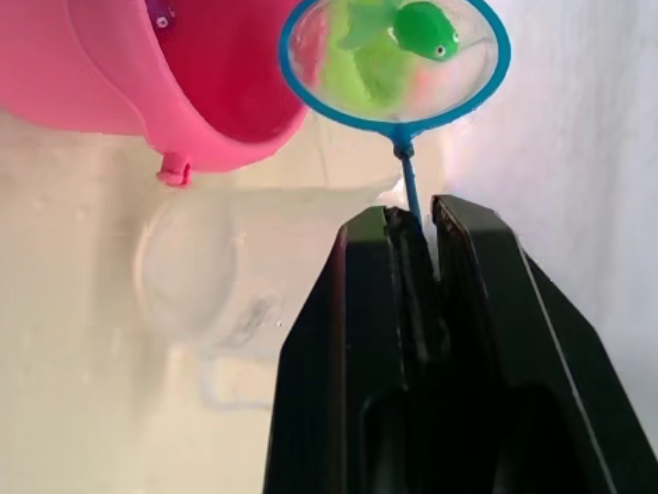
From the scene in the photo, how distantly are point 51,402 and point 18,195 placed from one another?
0.271 ft

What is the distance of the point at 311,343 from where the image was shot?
67 millimetres

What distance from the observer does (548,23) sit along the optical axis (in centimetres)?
60.9

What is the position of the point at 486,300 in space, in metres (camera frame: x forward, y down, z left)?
(0.064, 0.006, -0.019)

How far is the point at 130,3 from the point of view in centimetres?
13.1

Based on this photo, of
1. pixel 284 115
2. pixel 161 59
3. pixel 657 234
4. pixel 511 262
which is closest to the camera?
pixel 511 262

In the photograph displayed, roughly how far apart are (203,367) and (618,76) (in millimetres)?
564

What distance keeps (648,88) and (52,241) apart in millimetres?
625

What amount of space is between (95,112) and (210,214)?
107mm

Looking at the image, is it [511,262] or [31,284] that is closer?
[511,262]

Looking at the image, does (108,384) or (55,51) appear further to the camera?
(108,384)

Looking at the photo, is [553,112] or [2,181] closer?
[2,181]

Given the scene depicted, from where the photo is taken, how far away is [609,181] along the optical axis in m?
0.632

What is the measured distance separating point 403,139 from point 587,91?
557 mm

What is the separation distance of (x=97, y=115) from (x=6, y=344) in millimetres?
94

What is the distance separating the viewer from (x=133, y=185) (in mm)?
251

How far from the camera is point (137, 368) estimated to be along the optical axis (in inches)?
10.38

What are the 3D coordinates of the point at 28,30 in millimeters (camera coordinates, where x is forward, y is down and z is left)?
(150, -59, 81)

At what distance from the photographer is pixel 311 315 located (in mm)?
69

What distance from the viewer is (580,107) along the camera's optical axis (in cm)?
62.2

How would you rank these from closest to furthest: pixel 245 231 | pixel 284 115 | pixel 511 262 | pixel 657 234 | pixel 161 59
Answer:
pixel 511 262 → pixel 161 59 → pixel 284 115 → pixel 245 231 → pixel 657 234

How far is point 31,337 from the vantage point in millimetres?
216

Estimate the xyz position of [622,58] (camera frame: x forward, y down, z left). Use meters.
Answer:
(0.592, -0.217, -0.337)
